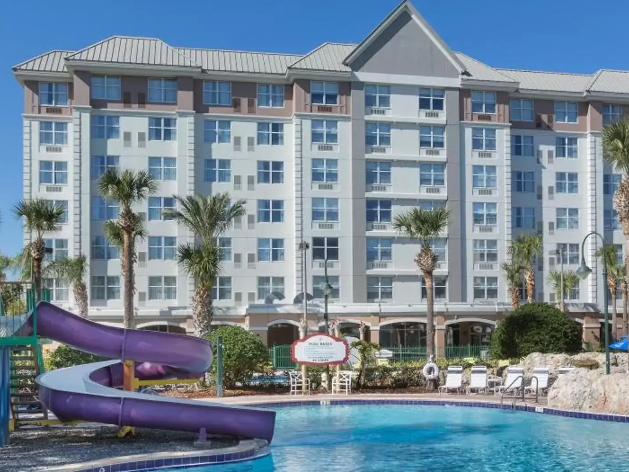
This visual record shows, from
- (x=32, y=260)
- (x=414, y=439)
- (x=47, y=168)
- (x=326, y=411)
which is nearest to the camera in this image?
(x=414, y=439)

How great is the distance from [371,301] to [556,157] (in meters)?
16.7

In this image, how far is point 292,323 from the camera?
4723 centimetres

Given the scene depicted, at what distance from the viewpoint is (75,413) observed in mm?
15988

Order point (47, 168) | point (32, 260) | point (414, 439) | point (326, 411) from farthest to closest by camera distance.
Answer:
1. point (47, 168)
2. point (32, 260)
3. point (326, 411)
4. point (414, 439)

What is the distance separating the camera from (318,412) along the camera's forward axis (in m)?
23.7

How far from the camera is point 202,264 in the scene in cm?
2974

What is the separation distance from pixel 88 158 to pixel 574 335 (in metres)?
28.8

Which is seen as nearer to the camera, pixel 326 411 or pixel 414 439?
pixel 414 439

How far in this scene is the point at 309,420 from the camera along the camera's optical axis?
71.9 ft

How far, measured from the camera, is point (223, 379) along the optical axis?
27822 mm

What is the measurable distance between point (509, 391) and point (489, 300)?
24.0m

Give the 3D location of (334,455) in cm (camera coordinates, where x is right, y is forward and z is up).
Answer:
(44, 1599, -459)

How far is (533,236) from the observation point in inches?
1970

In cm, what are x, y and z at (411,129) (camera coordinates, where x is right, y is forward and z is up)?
(627, 4950, 685)

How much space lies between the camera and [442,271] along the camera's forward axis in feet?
160

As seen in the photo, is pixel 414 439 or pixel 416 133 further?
pixel 416 133

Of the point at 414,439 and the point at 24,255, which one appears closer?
the point at 414,439

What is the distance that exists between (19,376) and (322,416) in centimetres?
863

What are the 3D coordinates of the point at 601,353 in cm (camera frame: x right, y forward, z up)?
(1378, 3641, -563)

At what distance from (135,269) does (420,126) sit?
789 inches

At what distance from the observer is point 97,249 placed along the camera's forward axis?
148 ft

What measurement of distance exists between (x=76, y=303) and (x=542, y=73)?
119 feet
